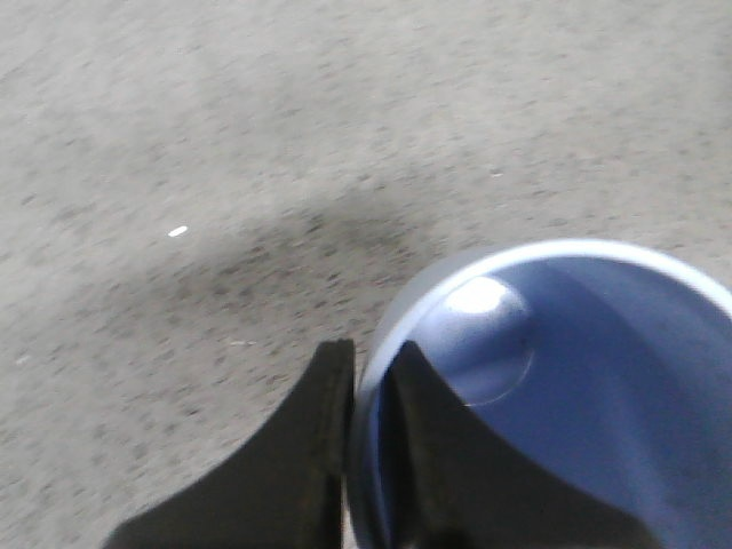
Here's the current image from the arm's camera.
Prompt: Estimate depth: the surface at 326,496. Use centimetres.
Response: 6.9 centimetres

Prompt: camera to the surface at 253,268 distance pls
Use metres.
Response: 0.244 metres

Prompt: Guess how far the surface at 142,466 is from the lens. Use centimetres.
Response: 22.6 centimetres

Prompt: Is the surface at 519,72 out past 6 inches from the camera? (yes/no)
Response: yes

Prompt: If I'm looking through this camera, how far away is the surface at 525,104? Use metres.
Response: 0.273 metres

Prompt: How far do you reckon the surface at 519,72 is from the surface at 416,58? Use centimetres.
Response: 5.1 centimetres

